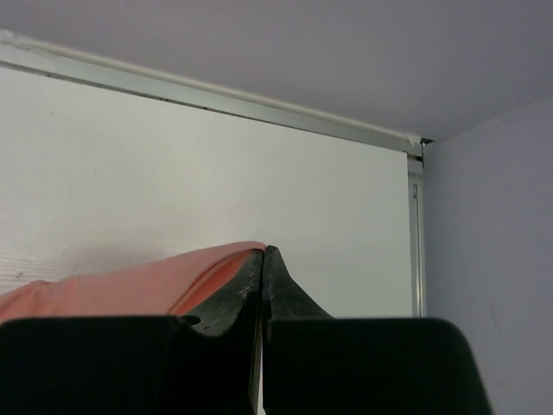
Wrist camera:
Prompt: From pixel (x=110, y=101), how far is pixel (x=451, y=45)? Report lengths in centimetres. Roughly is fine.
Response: 34

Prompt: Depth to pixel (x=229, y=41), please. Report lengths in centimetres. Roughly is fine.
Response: 32

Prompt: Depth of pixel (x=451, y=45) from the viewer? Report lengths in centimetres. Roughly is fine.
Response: 32

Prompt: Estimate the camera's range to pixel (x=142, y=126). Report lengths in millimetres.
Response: 360

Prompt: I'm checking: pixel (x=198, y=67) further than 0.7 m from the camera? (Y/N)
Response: N

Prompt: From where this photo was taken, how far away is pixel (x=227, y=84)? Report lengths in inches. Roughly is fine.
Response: 16

